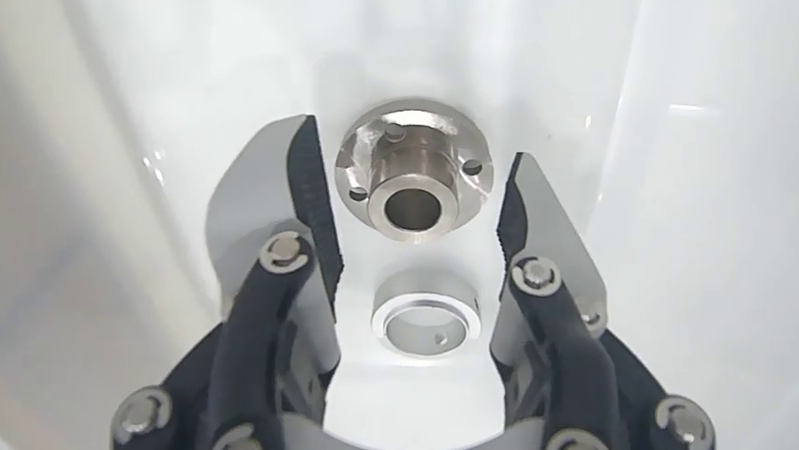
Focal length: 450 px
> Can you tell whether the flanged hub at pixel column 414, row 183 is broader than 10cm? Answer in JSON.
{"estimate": false}
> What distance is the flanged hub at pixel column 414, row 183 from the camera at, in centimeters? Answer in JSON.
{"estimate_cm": 13.9}
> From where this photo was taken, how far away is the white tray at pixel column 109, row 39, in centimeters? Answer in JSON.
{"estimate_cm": 14.4}
